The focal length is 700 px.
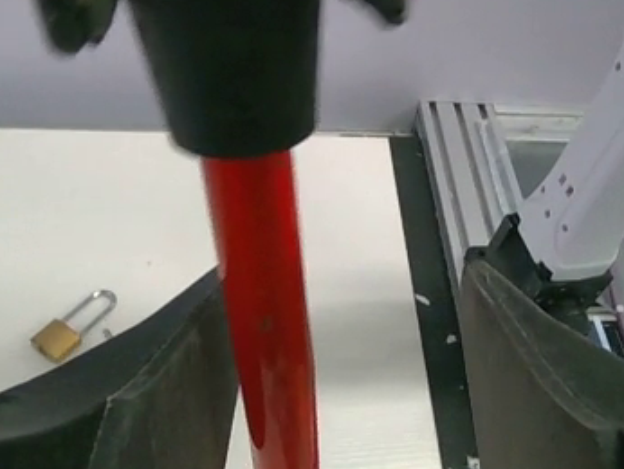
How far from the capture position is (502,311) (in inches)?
4.45

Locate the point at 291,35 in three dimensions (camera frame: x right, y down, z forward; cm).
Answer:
(-0.2, -2.2, 7.7)

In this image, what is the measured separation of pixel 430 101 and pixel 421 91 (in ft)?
0.068

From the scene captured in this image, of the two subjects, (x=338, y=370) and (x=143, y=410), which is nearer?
(x=143, y=410)

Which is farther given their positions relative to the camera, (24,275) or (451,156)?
(451,156)

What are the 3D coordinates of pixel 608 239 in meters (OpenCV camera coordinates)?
(0.200, 0.003, 0.459)

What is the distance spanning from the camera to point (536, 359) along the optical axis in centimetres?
9.3

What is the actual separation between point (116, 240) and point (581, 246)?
41.2cm

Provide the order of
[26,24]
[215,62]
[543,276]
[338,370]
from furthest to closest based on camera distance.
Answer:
[26,24]
[338,370]
[543,276]
[215,62]

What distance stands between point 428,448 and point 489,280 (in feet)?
1.526

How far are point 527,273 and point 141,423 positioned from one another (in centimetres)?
45.8

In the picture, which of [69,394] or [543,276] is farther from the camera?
[543,276]

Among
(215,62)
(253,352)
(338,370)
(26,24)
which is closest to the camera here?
(215,62)

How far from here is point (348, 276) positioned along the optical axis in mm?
656

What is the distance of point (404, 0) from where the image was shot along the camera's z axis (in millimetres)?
66

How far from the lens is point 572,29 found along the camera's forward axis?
29.10 inches

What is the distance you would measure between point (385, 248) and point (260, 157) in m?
0.599

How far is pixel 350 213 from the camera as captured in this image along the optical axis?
70.3 centimetres

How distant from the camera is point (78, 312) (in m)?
0.612

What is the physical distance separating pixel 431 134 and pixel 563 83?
173 mm

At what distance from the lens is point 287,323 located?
0.343ft

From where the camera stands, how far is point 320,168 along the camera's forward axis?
736mm

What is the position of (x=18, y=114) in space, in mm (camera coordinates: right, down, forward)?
(-326, -135, 799)
